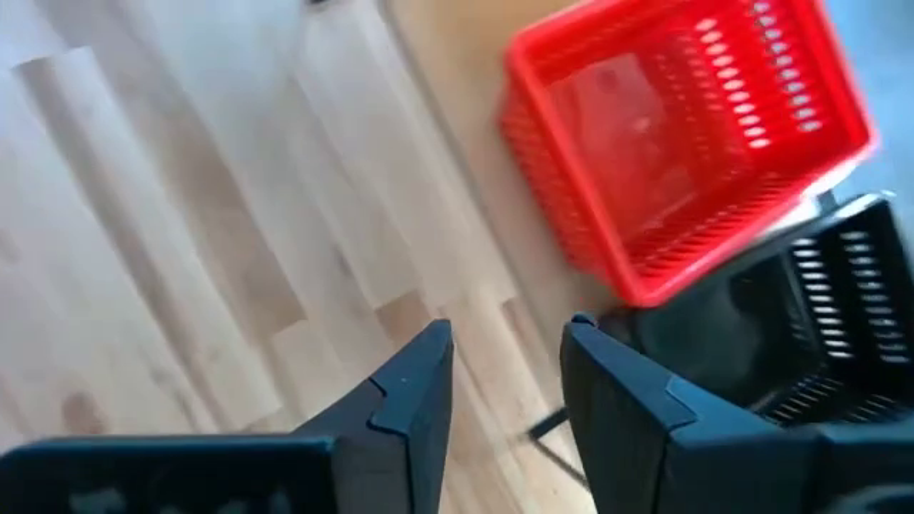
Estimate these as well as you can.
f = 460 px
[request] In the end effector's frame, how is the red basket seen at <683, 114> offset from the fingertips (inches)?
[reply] 7.4 inches to the right, 1.2 inches up, 13.4 inches forward.
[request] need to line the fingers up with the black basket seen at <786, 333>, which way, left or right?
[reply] Right.
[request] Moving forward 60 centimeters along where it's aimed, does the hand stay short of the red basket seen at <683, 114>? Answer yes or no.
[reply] No.
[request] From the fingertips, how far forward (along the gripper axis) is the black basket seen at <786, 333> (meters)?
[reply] 0.281 meters.
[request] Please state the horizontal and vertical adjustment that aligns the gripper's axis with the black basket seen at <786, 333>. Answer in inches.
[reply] 11.4 inches to the right, 6.3 inches down.
